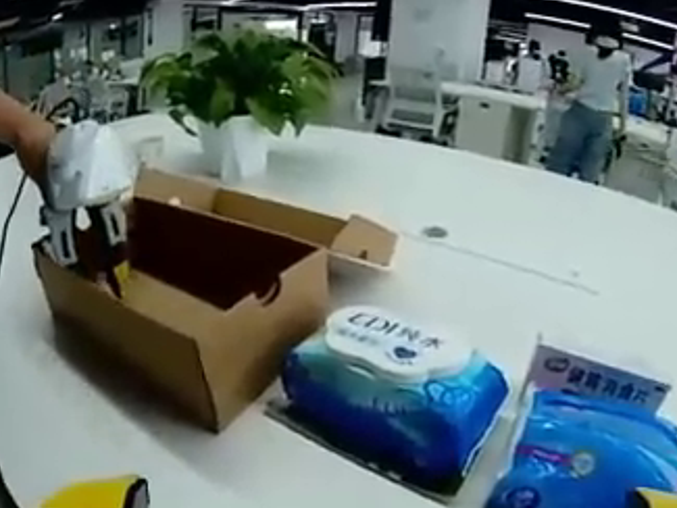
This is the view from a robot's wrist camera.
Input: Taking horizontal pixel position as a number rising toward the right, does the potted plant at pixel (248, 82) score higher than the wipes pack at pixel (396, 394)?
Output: No.
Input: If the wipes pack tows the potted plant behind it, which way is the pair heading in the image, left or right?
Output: Right.
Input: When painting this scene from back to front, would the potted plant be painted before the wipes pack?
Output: Yes.
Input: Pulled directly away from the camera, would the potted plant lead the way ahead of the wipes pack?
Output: Yes.
